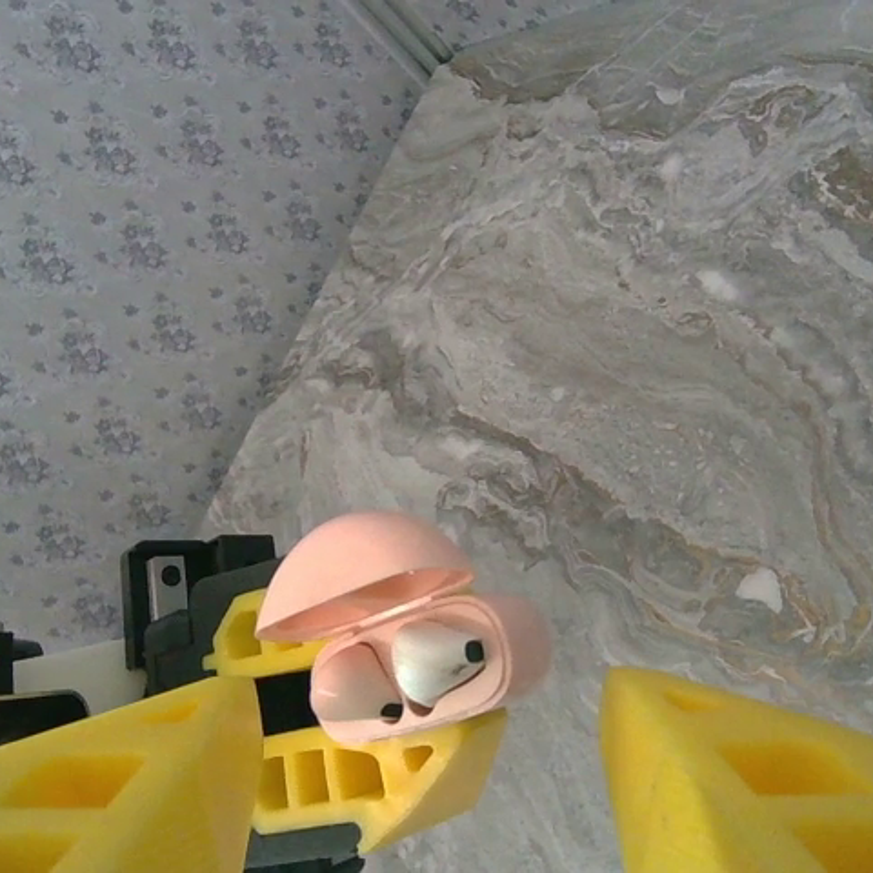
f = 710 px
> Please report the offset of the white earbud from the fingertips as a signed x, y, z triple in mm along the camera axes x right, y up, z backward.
(0, -3, -27)
